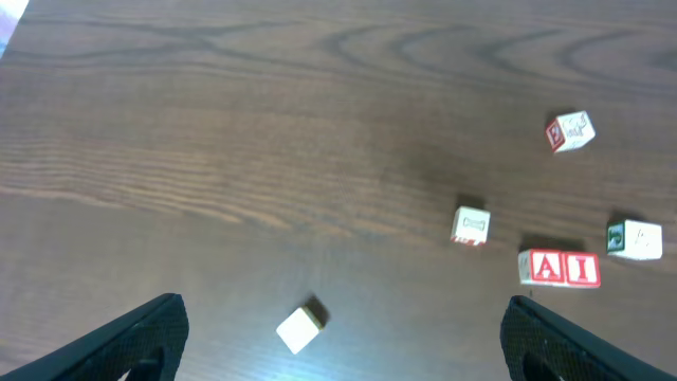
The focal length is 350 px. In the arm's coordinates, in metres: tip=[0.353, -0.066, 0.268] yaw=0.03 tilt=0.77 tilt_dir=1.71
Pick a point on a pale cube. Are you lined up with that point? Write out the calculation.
Pale cube: at (633, 236)
Where the gripper would land if lowered vertically: (366, 304)
Offset right in the picture ≈ 0.250 m
Offset up in the picture ≈ 0.062 m
Picture right, in the arm's axes = (cos(yaw), sin(yaw)) = (cos(0.03), sin(0.03)) = (1.000, 0.030)
Picture up, in the arm's axes = (-sin(yaw), cos(yaw)) = (-0.030, 1.000)
Move = offset right × picture right + offset up × picture up = 0.250 × (1.000, 0.030) + 0.062 × (-0.030, 1.000) = (0.248, 0.070) m
New position = tip + move = (0.353, -0.066) + (0.248, 0.070) = (0.601, 0.004) m
Length of the move = √(0.248² + 0.070²) = 0.258 m
Lined up (within 0.02 m)? 0.258 ≥ 0.02, so no
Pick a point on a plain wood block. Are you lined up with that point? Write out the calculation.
Plain wood block: at (471, 218)
Where the gripper would land if lowered vertically: (366, 304)
Offset right in the picture ≈ 0.106 m
Offset up in the picture ≈ 0.082 m
Picture right, in the arm's axes = (cos(yaw), sin(yaw)) = (cos(0.03), sin(0.03)) = (1.000, 0.030)
Picture up, in the arm's axes = (-sin(yaw), cos(yaw)) = (-0.030, 1.000)
Move = offset right × picture right + offset up × picture up = 0.106 × (1.000, 0.030) + 0.082 × (-0.030, 1.000) = (0.104, 0.085) m
New position = tip + move = (0.353, -0.066) + (0.104, 0.085) = (0.457, 0.019) m
Length of the move = √(0.104² + 0.085²) = 0.134 m
Lined up (within 0.02 m)? 0.134 ≥ 0.02, so no
